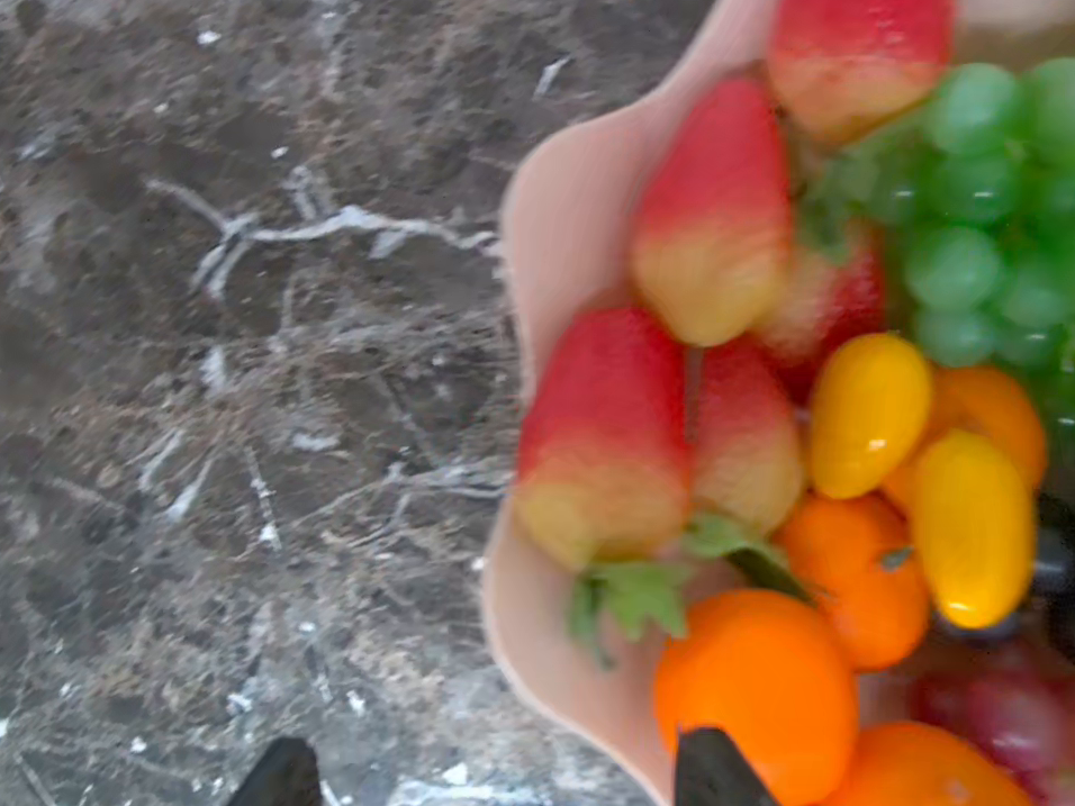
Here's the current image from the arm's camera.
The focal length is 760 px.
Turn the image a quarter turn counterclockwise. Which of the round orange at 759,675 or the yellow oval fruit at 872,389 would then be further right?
the round orange
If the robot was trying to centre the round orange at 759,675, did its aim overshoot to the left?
yes
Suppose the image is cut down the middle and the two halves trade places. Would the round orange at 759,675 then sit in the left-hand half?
yes
